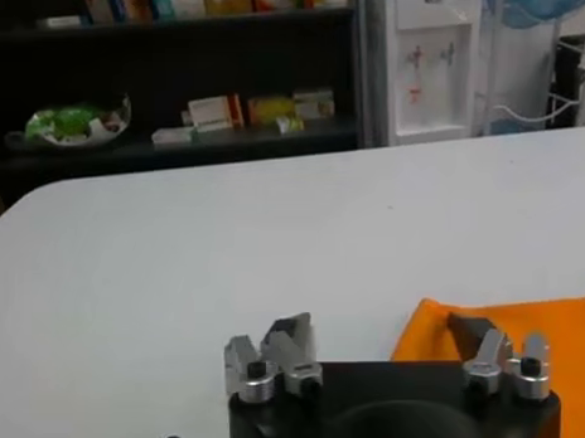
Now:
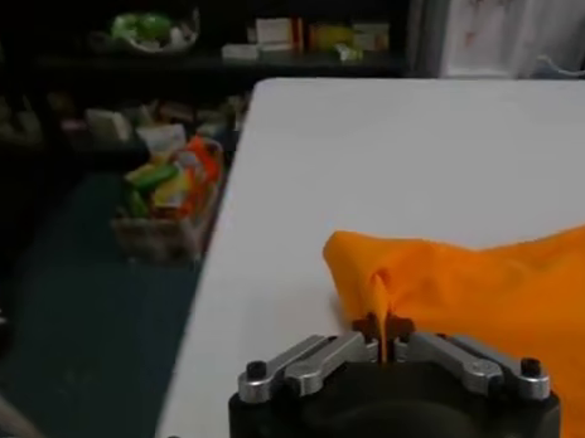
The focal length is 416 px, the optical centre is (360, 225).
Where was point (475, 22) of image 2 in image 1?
[418, 77]
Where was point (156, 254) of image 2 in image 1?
hidden
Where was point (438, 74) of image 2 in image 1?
[388, 136]
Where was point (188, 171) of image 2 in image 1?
hidden
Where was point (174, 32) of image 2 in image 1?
[94, 123]
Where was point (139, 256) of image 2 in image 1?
hidden
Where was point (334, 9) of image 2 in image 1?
[273, 81]
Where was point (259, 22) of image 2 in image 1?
[191, 103]
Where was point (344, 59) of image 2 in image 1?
[285, 131]
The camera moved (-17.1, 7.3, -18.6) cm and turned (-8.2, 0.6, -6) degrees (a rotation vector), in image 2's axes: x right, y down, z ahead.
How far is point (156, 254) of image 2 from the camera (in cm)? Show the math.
In image 1: hidden, so can't triangulate
Depth ≈ 135.9 cm
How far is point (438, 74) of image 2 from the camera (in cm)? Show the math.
In image 1: (388, 136)
Lens distortion: small
Without the rotation = (388, 136) rotated by (8.2, -0.6, 6) degrees = (397, 75)
Disparity in x = 397 − 438 = -41 px
Pixels from centre = 397 − 360 = 37 px
Depth = (focal length × move right − pixels from centre × move ahead) / disparity = (416 × (-17.1) − 37 × (-18.6)) / (-41) = (-7113.6 − (-688.2)) / (-41) = -6425.4 / (-41) = 156.7 cm
